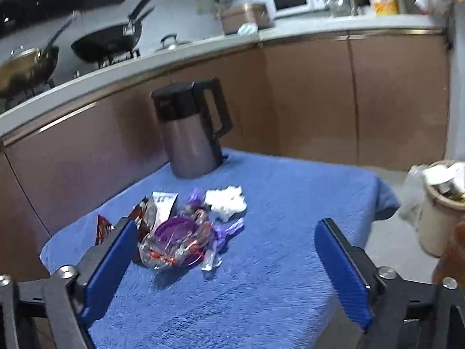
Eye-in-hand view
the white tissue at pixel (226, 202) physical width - 7.1 cm
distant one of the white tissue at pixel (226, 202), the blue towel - The white tissue
